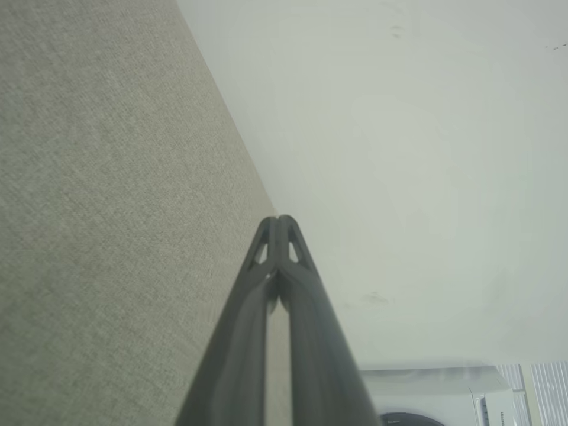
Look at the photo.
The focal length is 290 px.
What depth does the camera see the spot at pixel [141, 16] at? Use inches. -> 9 inches
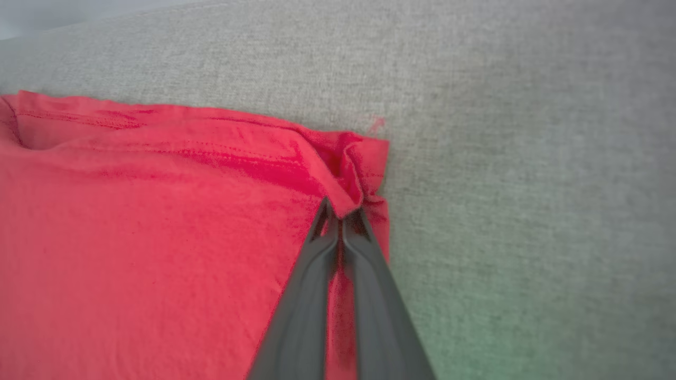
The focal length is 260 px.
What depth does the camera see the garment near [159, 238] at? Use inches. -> 5 inches
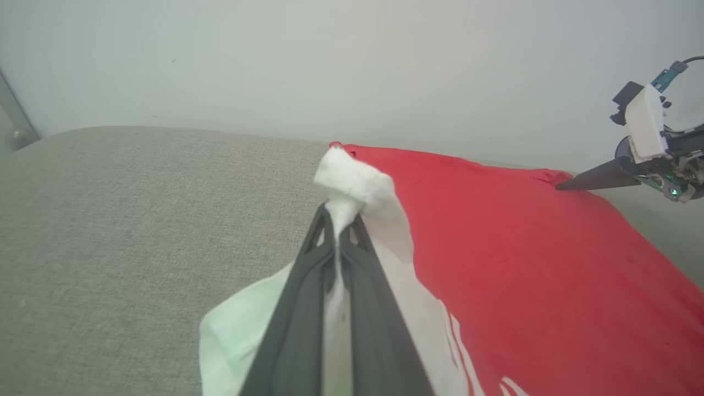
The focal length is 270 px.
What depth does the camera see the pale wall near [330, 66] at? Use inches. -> 19 inches
